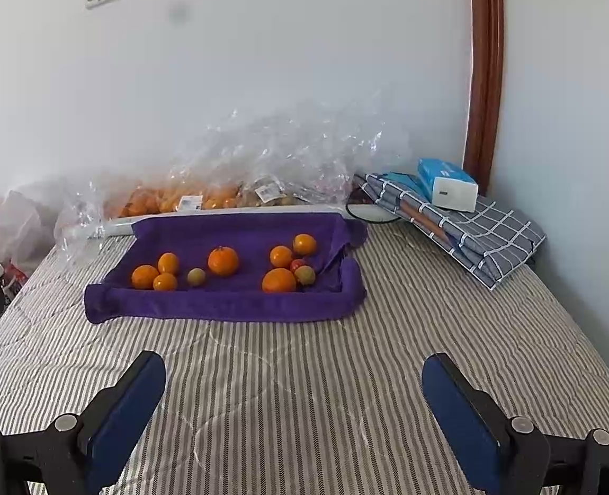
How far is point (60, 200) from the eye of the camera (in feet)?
2.192

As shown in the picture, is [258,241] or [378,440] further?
[258,241]

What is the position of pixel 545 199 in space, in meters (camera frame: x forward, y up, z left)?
(0.497, 0.098, -0.462)

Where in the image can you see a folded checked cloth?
[473,232]

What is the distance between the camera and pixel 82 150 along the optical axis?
614 millimetres

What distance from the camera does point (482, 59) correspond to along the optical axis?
0.556 m

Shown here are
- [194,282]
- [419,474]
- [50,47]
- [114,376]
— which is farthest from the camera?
[50,47]

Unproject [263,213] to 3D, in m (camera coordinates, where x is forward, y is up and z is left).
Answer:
(0.540, 0.057, 0.068)

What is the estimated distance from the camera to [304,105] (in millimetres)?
631

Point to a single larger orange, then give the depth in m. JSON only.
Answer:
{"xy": [223, 259], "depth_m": 0.435}

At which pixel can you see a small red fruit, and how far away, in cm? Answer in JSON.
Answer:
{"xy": [297, 265], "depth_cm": 43.9}

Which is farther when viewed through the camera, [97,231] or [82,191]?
[97,231]

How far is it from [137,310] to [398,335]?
0.328 metres

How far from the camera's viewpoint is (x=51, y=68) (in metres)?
0.490

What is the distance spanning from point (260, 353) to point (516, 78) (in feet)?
2.307

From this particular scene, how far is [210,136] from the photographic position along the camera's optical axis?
633 millimetres

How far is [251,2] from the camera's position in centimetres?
50.2

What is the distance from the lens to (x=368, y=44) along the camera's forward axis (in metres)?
0.569

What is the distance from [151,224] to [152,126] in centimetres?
24.9

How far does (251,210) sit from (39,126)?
1.955 feet
